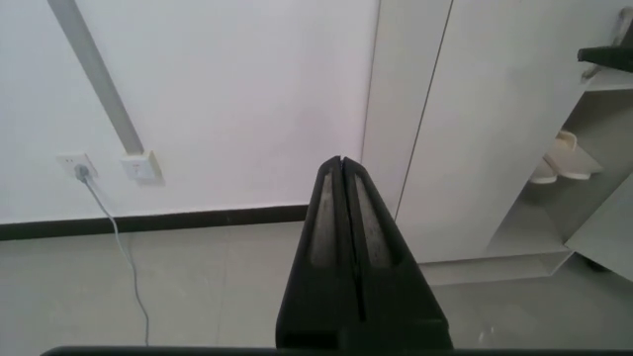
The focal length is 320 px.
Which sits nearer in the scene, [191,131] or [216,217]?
[191,131]

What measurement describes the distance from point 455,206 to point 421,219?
0.076 metres

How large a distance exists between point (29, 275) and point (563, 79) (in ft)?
4.603

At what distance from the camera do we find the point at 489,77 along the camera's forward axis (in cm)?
48.9

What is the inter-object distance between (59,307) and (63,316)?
36mm

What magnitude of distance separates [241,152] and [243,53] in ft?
0.911

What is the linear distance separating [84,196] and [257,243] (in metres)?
0.531

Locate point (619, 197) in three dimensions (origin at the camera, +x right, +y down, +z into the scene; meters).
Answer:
(0.694, 0.037, 0.728)

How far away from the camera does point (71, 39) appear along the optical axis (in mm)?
656

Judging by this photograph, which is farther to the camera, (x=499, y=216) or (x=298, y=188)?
(x=298, y=188)

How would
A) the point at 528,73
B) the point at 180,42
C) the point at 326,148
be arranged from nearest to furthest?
the point at 528,73
the point at 180,42
the point at 326,148

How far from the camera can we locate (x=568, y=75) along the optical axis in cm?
50.6

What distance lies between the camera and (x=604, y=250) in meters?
0.826

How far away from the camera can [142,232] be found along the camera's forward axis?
1.062m

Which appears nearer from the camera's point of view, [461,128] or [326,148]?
[461,128]

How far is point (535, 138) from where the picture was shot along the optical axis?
591 mm

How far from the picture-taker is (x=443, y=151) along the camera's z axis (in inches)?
22.97

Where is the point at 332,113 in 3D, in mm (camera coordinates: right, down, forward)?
(47, -178, 849)

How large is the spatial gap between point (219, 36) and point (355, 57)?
0.309 meters

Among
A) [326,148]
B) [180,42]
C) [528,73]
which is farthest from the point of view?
[326,148]

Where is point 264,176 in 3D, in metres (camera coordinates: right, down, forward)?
(-0.151, -0.014, 0.974)

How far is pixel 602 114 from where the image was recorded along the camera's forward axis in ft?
2.510

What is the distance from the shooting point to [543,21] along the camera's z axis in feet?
1.444
